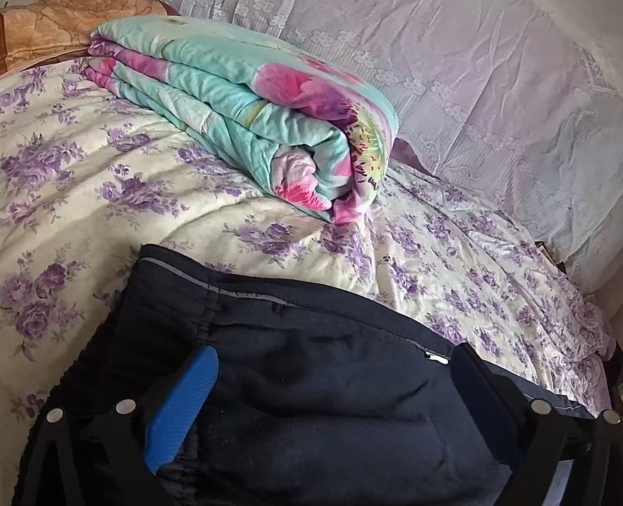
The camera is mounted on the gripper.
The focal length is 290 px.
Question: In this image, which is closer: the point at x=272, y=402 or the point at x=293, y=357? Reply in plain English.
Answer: Looking at the point at x=272, y=402 and the point at x=293, y=357, what sits nearer the lens is the point at x=272, y=402.

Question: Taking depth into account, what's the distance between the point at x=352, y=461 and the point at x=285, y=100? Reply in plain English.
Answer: The distance from the point at x=352, y=461 to the point at x=285, y=100 is 0.275 m.

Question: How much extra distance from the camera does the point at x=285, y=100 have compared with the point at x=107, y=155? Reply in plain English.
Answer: With the point at x=107, y=155 set to zero depth, the point at x=285, y=100 sits at 0.067 m.

